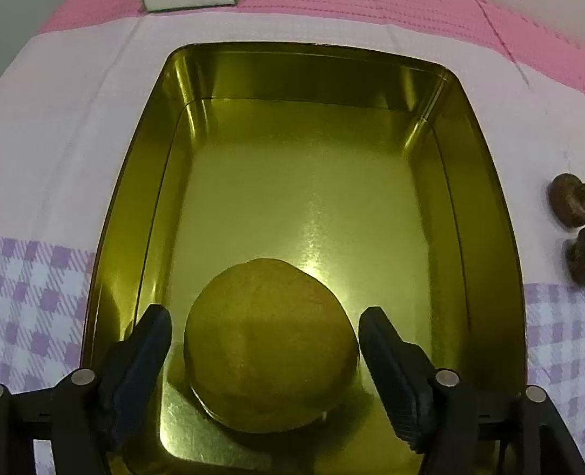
Prompt: Looking at this photo, is point [322, 374] farther from the camera than point [202, 13]? Reply YES or NO.
Response: NO

Prompt: How far is point [26, 84] from point [202, 13] (cm)?
Response: They're about 18.1 cm apart.

Prompt: distance camera point [478, 52]
Give it in cm.
Response: 25.6 cm from the camera.

